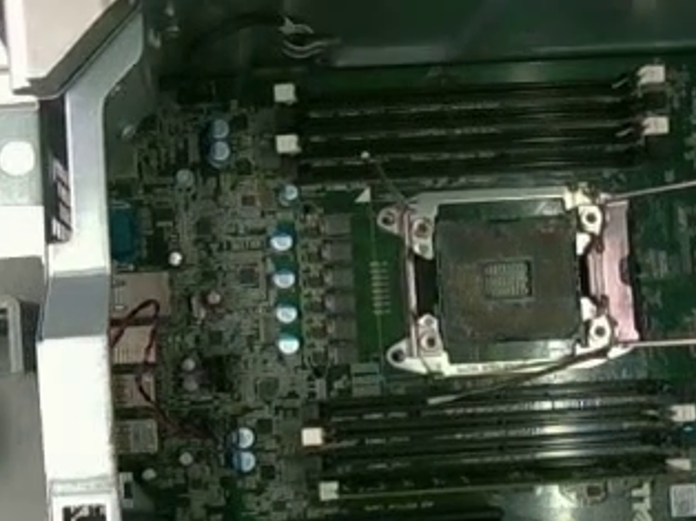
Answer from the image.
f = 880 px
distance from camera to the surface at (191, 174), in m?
roughly 0.357 m
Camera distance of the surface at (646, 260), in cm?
roughly 38.5 cm
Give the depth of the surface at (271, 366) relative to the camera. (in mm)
roughly 354 mm
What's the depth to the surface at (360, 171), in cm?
roughly 36.8 cm
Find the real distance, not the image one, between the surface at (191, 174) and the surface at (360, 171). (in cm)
roughly 6.9 cm
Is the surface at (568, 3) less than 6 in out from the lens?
no
